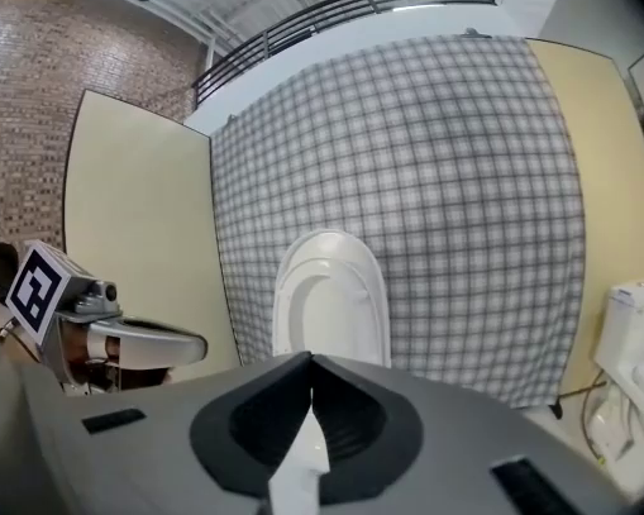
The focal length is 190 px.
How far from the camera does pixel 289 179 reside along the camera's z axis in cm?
82.3

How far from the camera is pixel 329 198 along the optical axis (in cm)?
75.1

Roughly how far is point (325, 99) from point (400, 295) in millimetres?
864

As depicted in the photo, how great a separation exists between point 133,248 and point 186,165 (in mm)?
592

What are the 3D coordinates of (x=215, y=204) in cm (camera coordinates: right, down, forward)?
(-69.8, -35.7, 113.2)

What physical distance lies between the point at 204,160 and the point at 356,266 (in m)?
1.220

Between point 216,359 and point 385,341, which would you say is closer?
point 385,341

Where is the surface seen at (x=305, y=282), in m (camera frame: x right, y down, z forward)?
(-0.051, 0.080, 0.595)

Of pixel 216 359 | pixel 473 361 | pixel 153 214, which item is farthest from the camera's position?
pixel 216 359

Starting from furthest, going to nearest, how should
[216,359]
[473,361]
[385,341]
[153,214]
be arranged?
[216,359], [153,214], [473,361], [385,341]

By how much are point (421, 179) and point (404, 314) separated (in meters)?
0.509

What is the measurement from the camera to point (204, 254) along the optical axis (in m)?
1.070

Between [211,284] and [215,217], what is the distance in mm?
447

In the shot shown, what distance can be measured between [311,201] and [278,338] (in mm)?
551

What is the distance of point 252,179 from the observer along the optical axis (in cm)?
93.4

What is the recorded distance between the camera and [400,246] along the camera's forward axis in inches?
26.79

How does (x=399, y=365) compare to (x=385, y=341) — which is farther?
(x=399, y=365)

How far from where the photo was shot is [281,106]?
0.782 m

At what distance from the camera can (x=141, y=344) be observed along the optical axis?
4.08 inches

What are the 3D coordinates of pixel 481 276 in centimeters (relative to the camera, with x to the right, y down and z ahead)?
(57.8, 6.5, 58.6)

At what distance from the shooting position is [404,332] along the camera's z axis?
0.716m

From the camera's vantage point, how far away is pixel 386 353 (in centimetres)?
48.0

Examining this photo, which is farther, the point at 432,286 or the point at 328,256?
the point at 432,286
